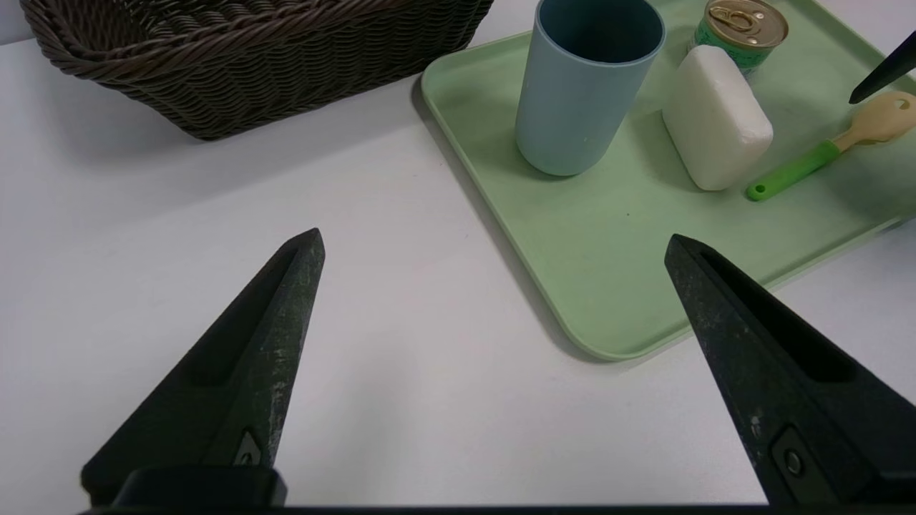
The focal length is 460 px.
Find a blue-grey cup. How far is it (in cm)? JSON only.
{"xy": [599, 36], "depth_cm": 28.6}
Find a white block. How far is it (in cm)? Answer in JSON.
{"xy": [720, 129], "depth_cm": 28.8}
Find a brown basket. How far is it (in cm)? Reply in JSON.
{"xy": [233, 63], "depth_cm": 26.6}
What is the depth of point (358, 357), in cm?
26.6
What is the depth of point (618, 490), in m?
0.24
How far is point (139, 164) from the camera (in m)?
0.32
